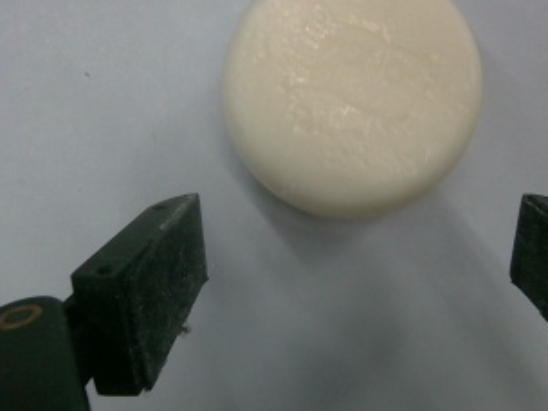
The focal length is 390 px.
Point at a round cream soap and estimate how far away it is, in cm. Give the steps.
Pixel: (352, 73)
Endpoints: (224, 98), (480, 98)
Span in the image = 480 - 224 = 256 px
True span ≈ 6.1 cm
Depth = focal length · true span / span in the image = 390 · 6.1 / 256 = 9.3 cm
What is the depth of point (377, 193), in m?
0.090
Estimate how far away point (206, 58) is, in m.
0.126
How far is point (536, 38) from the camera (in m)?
0.127
